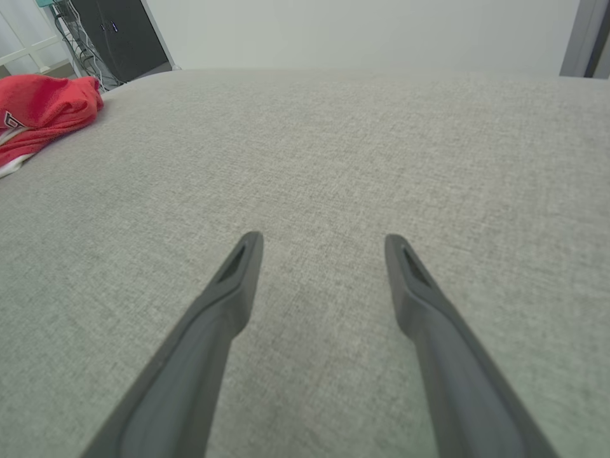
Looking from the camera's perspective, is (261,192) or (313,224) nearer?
(313,224)

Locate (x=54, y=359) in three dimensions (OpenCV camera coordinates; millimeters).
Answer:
(-99, 51, 127)

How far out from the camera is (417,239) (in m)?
0.125

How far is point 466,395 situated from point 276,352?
63 millimetres

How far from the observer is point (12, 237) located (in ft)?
0.647

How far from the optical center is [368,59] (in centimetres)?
59.9

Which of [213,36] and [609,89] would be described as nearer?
[609,89]

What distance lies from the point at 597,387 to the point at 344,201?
112mm

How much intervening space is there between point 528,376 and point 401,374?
1.38 inches

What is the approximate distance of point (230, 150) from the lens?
8.49 inches

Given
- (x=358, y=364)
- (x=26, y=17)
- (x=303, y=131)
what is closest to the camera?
(x=358, y=364)

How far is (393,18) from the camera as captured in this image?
0.525m

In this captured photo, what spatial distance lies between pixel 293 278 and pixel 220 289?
0.046m

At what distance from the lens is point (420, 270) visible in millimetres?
89

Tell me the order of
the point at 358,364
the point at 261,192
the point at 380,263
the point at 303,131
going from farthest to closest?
the point at 303,131
the point at 261,192
the point at 380,263
the point at 358,364

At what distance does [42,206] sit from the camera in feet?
0.719

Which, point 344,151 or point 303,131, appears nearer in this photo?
point 344,151

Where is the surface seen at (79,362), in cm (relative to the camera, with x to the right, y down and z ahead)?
(-8.7, 5.1, 12.3)

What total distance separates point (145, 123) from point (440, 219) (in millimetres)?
277

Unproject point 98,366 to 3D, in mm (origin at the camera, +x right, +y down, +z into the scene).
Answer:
(-77, 51, 120)

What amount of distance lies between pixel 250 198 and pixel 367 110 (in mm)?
114

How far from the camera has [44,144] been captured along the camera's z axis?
30.9 centimetres

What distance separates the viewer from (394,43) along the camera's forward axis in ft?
1.801
